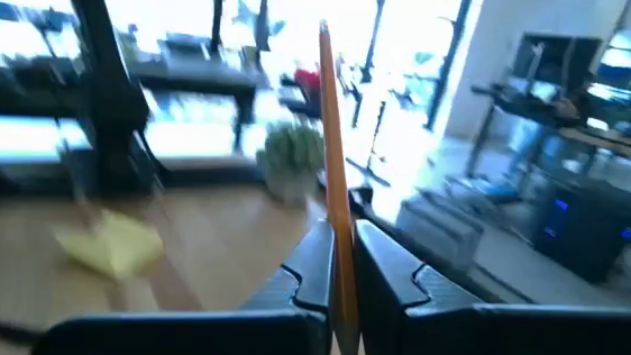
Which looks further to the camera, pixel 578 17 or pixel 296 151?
pixel 578 17

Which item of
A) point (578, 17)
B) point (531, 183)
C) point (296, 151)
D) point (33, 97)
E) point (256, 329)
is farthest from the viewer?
point (578, 17)

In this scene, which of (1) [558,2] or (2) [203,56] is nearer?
(2) [203,56]

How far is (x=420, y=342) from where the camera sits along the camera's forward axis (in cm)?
5.2

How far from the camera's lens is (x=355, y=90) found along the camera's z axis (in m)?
3.015

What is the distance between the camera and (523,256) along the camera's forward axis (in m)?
2.548

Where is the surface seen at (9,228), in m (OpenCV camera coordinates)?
(-0.375, 0.063, 0.435)

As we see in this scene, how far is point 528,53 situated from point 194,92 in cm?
311.0

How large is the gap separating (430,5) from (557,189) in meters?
2.610

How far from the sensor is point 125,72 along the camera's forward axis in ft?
1.773

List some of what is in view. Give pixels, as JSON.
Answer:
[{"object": "orange pencil", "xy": [326, 118]}]

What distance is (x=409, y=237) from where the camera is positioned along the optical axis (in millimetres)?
502

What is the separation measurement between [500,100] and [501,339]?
368.2cm

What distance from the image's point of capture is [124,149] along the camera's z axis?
55.3cm

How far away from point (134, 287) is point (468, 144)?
465.4cm

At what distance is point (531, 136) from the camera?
3.221 meters

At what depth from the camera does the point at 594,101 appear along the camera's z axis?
9.481 ft

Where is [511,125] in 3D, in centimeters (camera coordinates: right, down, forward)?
(193.3, -51.7, 362.3)
